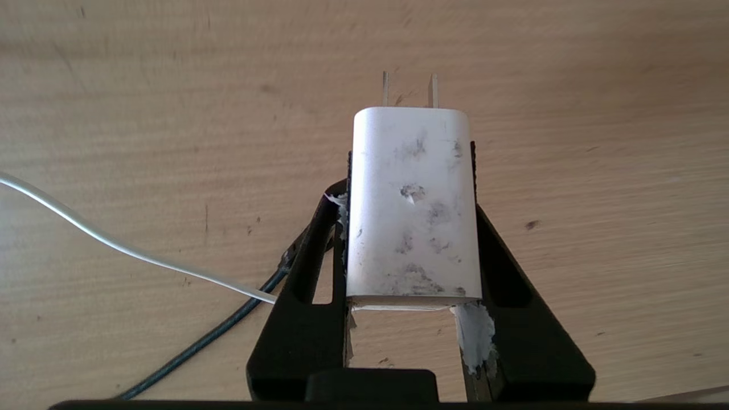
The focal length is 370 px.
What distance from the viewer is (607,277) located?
26.0 centimetres

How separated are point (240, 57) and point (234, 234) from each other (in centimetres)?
10.4

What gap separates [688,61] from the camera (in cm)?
23.8

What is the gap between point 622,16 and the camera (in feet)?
0.762

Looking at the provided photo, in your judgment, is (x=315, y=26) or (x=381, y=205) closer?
(x=381, y=205)

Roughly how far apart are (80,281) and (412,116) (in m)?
0.227

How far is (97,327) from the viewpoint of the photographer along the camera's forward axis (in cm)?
22.6

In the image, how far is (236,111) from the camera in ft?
0.711

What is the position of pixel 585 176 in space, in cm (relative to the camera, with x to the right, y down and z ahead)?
(14.6, -2.2, 24.6)

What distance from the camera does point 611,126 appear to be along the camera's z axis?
9.72 inches

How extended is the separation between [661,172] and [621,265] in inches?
2.77

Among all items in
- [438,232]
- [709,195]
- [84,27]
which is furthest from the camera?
[709,195]

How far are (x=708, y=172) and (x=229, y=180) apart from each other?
0.322 m

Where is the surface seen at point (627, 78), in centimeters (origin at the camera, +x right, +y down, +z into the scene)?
(16.9, -8.5, 23.7)

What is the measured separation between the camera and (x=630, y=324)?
26.9cm

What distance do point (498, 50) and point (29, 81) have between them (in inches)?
10.55

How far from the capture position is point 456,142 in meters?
0.098

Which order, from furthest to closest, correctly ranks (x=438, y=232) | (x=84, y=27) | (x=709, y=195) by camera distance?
1. (x=709, y=195)
2. (x=84, y=27)
3. (x=438, y=232)

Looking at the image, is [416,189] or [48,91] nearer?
[416,189]

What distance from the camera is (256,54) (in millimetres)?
213

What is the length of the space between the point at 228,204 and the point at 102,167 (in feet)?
0.240

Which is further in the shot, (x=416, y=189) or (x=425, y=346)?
(x=425, y=346)

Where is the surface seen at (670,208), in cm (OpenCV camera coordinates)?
(21.2, -0.1, 25.6)
